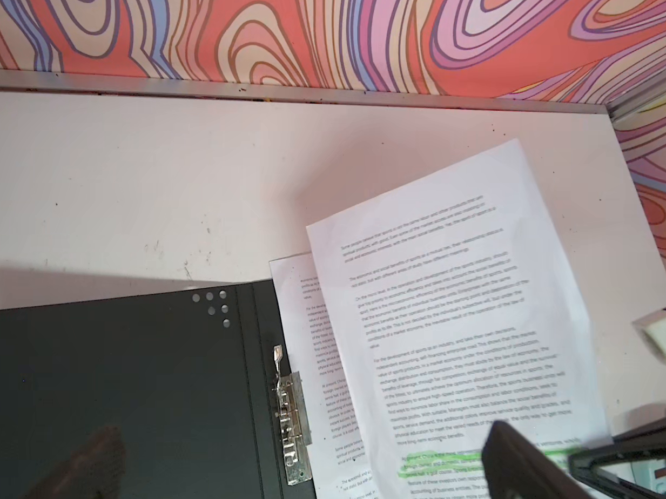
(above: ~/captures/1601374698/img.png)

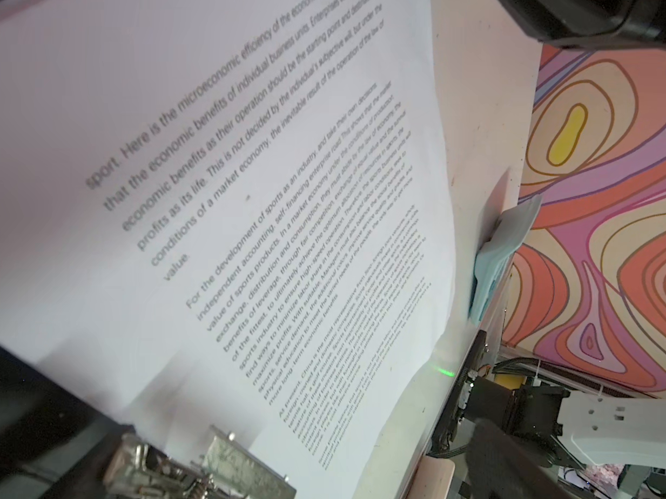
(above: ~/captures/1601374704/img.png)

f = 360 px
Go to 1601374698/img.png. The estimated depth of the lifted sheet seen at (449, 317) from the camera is 31.2 centimetres.
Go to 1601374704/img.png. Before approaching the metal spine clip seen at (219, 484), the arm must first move 2.8 centimetres to the left and 5.0 centimetres down.
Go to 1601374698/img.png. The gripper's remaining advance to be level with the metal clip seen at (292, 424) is 20.6 centimetres.
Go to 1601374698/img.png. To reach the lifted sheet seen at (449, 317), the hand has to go right.
